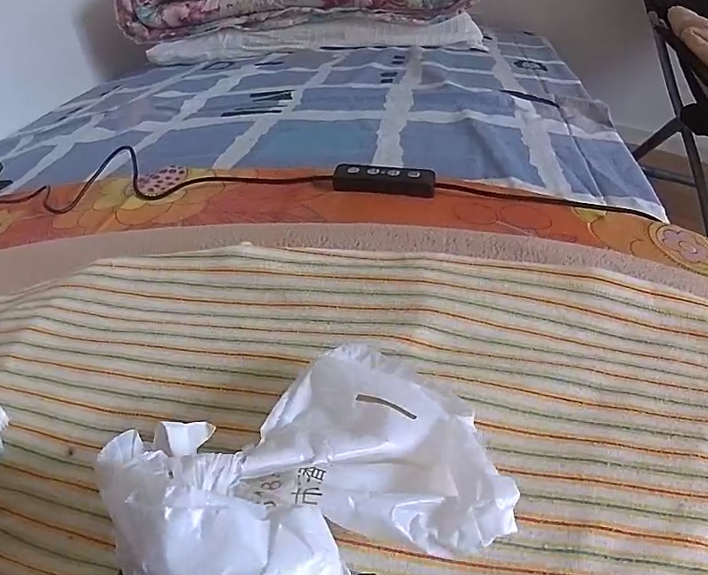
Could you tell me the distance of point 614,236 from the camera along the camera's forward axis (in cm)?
34.2

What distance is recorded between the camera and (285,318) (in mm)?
231

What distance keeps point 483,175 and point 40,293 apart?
34.6 cm

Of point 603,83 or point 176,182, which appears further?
point 603,83

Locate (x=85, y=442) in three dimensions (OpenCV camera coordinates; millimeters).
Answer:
(-99, 55, 180)

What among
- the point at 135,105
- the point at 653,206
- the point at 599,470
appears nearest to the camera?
the point at 599,470

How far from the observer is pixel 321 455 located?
13.2 centimetres

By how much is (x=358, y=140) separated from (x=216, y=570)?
49.5cm

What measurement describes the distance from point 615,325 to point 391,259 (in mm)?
106

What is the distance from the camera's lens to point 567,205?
0.374 m

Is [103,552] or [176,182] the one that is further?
[176,182]

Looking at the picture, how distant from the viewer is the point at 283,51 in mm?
1067

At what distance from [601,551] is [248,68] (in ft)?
3.122

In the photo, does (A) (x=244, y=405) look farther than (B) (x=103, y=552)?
Yes

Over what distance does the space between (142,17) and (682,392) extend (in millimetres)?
1186

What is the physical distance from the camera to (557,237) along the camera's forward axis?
0.331m

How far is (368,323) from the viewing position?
224 millimetres

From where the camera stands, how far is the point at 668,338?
21.8 centimetres

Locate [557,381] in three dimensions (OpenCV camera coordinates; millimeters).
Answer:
(78, 31, 198)

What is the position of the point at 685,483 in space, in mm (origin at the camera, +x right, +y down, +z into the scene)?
(120, 57, 159)

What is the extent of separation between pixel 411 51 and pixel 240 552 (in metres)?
1.014

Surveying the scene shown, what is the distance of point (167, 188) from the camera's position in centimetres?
41.2

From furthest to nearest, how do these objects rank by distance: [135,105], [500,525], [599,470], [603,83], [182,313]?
[603,83] > [135,105] > [182,313] > [599,470] > [500,525]
